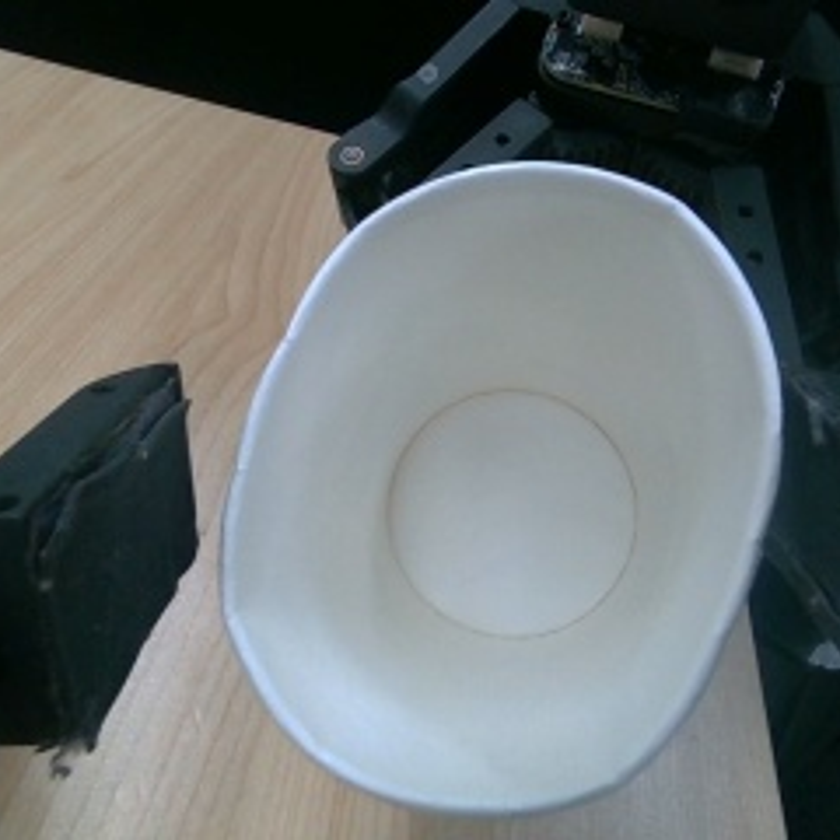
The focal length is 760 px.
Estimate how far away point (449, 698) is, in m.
0.106
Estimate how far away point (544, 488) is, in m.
0.123
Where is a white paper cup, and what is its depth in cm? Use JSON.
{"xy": [505, 488], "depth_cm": 12.3}
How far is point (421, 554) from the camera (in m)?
0.122
